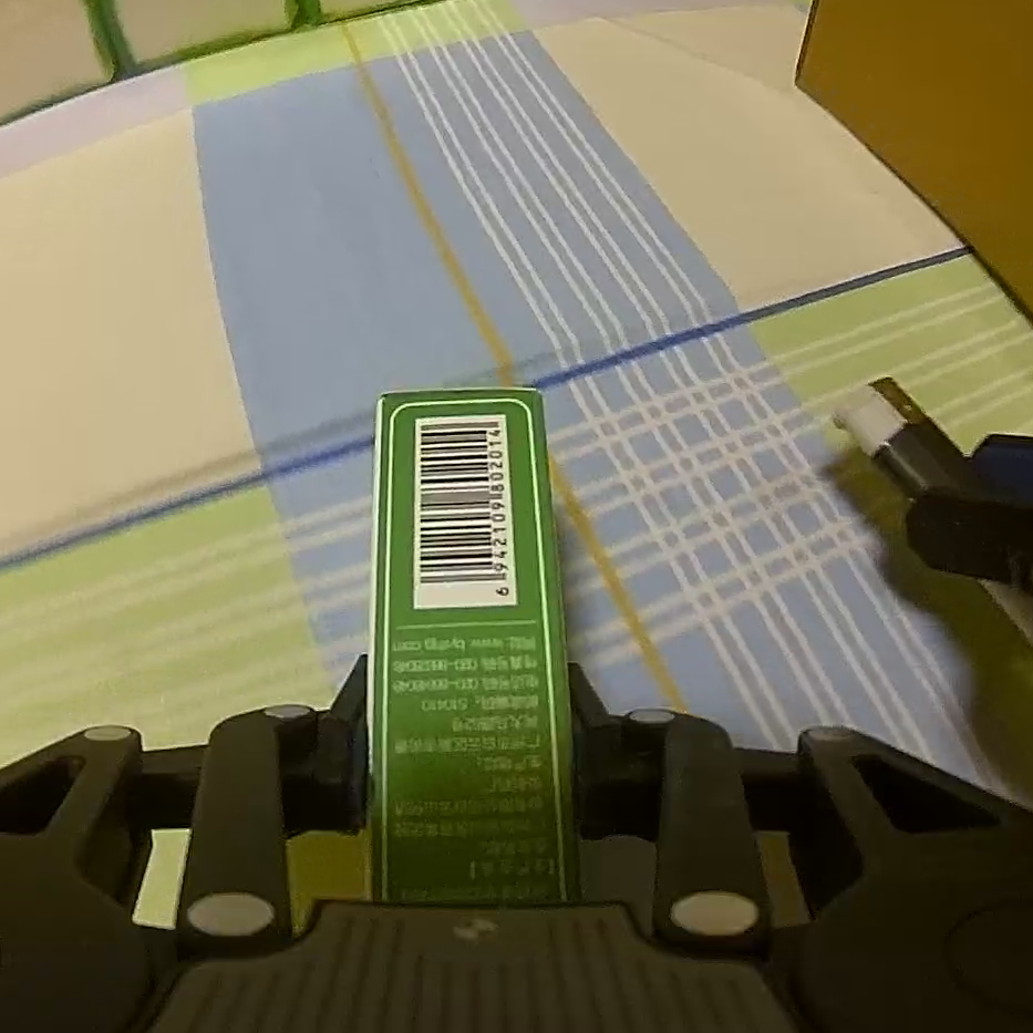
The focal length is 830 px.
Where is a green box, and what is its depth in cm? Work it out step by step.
Location: (468, 672)
Edges: (370, 650), (565, 645)
Span in pixels = √((565 − 370)² + (650 − 645)²) = 195 px
Physical span ≈ 3.0 cm
Depth = focal length × physical span / span in pixels = 830 × 3.0 / 195 = 12.8 cm
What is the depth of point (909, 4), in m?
0.228
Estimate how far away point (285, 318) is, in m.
0.238
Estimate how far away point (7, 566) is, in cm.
19.6
